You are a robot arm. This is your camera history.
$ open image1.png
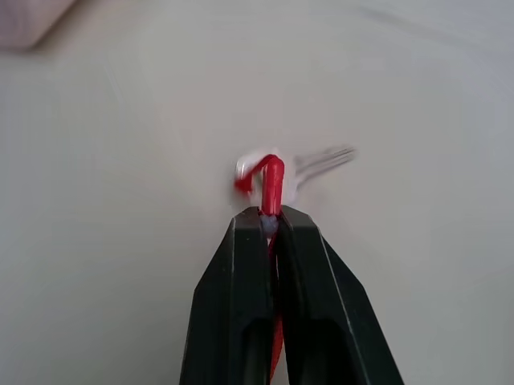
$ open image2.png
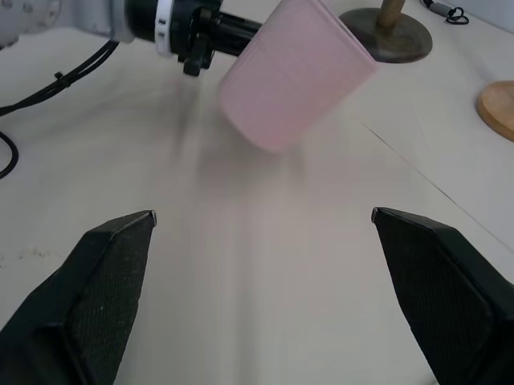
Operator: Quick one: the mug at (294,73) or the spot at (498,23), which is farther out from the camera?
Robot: That's the spot at (498,23).
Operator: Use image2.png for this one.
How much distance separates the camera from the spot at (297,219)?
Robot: Roughly 29 centimetres.
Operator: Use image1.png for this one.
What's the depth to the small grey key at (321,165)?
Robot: The depth is 13 centimetres.
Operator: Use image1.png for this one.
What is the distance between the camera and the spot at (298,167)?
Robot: The spot at (298,167) sits about 13 centimetres away.
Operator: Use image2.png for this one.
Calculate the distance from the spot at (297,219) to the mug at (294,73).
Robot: Around 13 centimetres.
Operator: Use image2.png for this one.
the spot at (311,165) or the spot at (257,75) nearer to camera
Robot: The spot at (257,75) is closer.
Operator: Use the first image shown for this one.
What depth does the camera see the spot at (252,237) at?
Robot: It's roughly 7 centimetres from the lens.
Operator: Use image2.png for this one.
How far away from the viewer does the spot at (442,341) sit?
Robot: Somewhere near 7 centimetres.
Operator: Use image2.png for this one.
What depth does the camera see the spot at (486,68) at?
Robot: About 45 centimetres.
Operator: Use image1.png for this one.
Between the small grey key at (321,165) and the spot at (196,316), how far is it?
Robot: Around 9 centimetres, point to point.
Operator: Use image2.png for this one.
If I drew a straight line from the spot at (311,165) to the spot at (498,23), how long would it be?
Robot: ~47 centimetres
